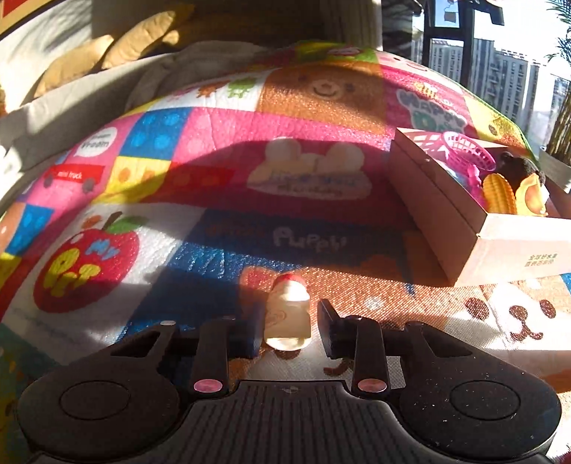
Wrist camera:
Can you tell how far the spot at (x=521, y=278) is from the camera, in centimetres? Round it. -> Roughly 18 centimetres.
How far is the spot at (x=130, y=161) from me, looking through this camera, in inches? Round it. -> Roughly 14 inches.
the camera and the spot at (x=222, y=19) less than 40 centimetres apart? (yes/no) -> No.
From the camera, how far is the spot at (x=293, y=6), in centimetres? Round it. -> Roughly 82 centimetres.
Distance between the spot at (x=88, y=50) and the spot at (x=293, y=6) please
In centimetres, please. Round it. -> Roughly 86 centimetres.
